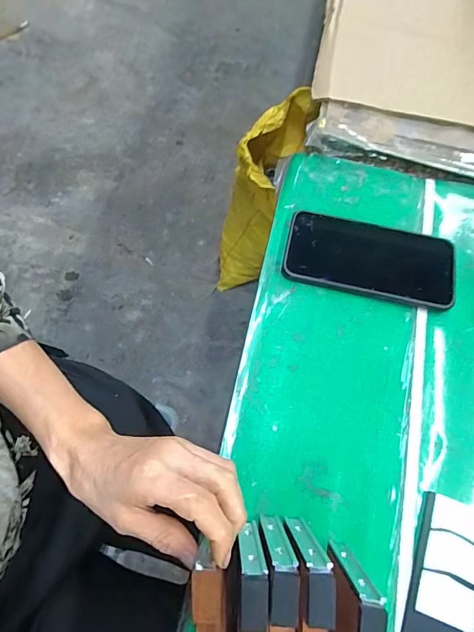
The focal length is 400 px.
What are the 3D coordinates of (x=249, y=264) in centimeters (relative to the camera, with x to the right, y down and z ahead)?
(3.2, -13.7, 105.9)

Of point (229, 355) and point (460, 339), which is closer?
point (460, 339)

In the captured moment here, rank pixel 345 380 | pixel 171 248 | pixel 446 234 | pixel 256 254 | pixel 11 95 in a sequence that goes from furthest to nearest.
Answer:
1. pixel 11 95
2. pixel 171 248
3. pixel 256 254
4. pixel 446 234
5. pixel 345 380

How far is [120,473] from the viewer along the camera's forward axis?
242 millimetres

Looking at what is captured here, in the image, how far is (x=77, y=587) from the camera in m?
0.40

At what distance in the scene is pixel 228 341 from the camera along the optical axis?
1066mm

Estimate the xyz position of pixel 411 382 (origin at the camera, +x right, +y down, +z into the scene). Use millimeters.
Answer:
(155, 59, 356)

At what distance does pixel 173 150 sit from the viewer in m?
1.32

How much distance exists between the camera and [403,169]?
449 mm

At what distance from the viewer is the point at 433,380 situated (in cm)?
35.7

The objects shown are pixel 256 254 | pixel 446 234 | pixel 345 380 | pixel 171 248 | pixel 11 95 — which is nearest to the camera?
pixel 345 380

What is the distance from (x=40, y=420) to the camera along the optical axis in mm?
274

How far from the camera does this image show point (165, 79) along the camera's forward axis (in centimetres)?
148.2

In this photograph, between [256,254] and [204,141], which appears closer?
[256,254]

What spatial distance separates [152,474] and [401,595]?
0.699ft

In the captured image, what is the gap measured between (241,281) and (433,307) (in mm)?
753

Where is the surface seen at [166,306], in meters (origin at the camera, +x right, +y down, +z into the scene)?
(-0.192, -0.026, 1.095)

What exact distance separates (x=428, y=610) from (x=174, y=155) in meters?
1.31

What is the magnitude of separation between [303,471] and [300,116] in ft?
2.58

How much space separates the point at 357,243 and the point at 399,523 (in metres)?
0.25

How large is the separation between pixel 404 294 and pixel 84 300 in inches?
36.64

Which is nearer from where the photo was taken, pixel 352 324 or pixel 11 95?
pixel 352 324

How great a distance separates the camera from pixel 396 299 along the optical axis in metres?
0.38
